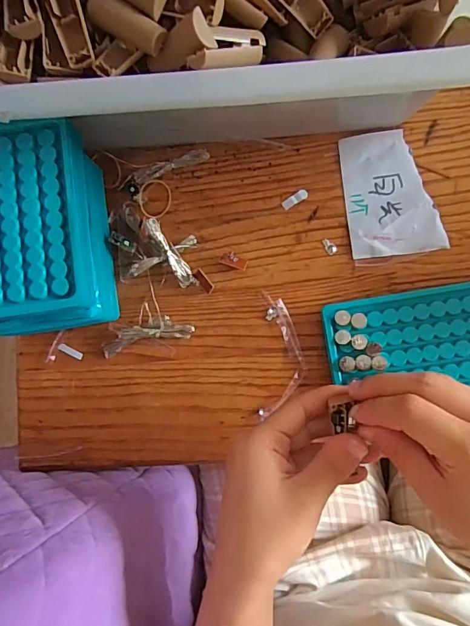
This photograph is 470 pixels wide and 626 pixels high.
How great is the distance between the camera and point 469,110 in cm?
33.7

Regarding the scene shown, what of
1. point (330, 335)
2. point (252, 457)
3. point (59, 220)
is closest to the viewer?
point (252, 457)

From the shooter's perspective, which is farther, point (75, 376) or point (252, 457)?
point (75, 376)

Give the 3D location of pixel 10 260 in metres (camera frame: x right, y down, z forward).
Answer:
(-0.149, -0.035, 0.286)

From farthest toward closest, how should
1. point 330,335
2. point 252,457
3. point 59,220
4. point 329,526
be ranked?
point 329,526
point 330,335
point 59,220
point 252,457

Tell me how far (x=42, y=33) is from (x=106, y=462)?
301 millimetres

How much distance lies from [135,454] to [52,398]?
8.4cm

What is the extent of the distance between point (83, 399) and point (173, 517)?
119 mm

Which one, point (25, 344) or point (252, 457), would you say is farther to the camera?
point (25, 344)

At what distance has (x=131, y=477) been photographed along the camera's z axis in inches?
13.62

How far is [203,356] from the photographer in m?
0.35

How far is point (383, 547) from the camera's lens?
0.34 meters

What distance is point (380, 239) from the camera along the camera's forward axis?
33.5 cm

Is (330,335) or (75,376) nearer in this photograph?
(330,335)

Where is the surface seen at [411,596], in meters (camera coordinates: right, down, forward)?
(0.128, 0.206, 0.314)

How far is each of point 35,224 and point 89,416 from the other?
0.16 m

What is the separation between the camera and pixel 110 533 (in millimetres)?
267

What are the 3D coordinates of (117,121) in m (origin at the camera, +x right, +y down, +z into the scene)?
(-0.084, -0.137, 0.308)

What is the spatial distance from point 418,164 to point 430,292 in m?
0.10

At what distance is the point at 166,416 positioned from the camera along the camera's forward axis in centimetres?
34.9

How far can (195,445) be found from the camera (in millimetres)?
345

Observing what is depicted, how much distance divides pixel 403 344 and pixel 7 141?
1.028ft

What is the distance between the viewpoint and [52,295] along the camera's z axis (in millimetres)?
285
